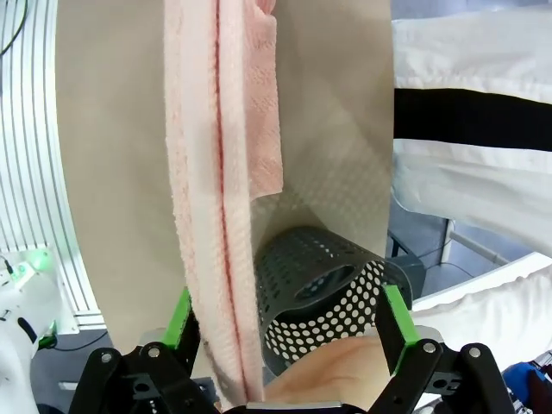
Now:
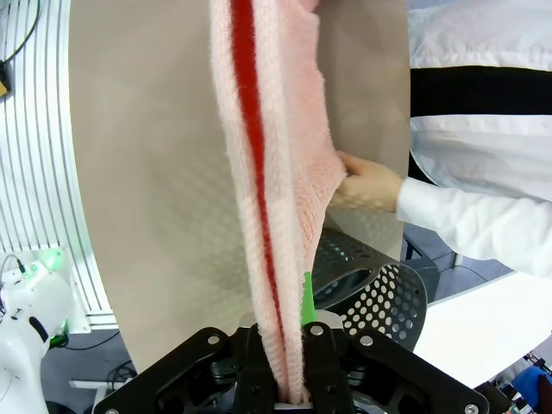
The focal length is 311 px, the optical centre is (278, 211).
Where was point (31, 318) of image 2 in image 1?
[19, 319]
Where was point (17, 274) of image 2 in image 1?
[5, 275]
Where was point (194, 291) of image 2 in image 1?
[180, 290]
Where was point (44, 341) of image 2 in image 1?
[33, 342]
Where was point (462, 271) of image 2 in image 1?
[449, 268]
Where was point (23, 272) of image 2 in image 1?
[11, 273]
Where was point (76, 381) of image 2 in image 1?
[65, 383]
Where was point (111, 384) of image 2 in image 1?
hidden
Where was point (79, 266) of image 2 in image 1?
[67, 266]
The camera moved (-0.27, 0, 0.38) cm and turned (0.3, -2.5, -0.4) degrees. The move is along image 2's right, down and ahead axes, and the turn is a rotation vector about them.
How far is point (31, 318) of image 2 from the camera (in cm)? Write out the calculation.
In image 1: (19, 319)
Lens distortion: too large to triangulate
Depth by eye ≈ 44.3 cm
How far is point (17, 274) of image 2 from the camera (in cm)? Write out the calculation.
In image 1: (5, 275)
Lens distortion: too large to triangulate
Depth by eye ≈ 54.2 cm
